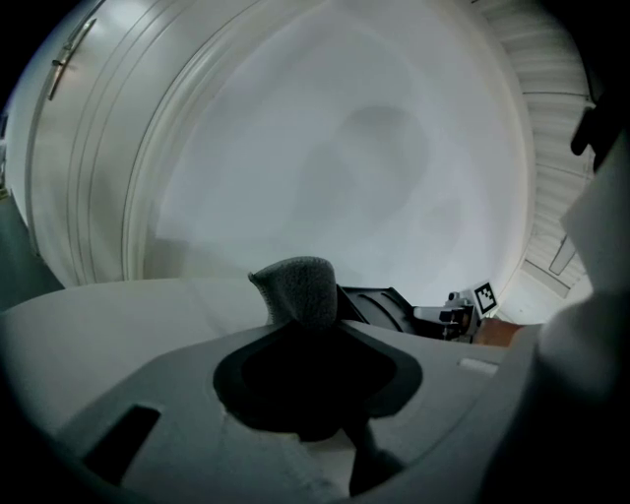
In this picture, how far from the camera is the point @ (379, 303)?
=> 229 millimeters
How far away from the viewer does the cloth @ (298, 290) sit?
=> 100 millimeters
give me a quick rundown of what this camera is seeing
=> Fisheye wrist view over a mostly empty white surface, with the gripper's pale body and dark parts along the bottom. A grey, fabric-like piece sticks up at the gripper, and another mechanism with a black and white marker is off to the right. White panels with grooves run up the left side.
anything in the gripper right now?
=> Looks like a grey piece of fabric
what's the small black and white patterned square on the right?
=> It looks like a printed fiducial marker tag.
